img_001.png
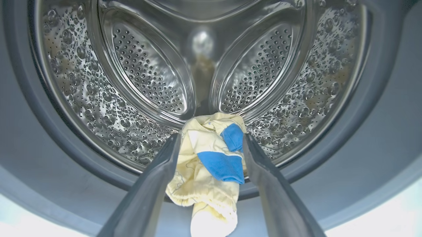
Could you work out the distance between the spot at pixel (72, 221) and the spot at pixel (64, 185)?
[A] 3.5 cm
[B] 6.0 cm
[A]
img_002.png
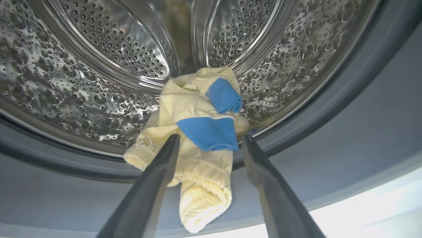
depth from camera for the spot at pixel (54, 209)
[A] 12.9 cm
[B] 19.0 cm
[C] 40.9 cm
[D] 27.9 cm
[A]
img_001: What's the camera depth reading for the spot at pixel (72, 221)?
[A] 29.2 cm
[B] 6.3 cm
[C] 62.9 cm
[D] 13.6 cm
[D]
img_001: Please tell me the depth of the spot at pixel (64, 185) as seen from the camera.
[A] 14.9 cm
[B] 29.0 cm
[A]
